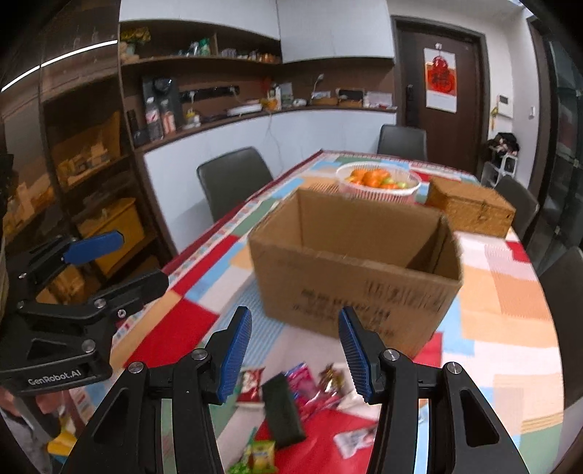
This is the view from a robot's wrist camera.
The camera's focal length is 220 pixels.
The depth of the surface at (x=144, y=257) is 42 in.
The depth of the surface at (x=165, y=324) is 13 in.
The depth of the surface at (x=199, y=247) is 20 in.
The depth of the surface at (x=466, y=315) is 11 in.
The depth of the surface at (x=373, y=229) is 13 in.
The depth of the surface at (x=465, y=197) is 17 in.
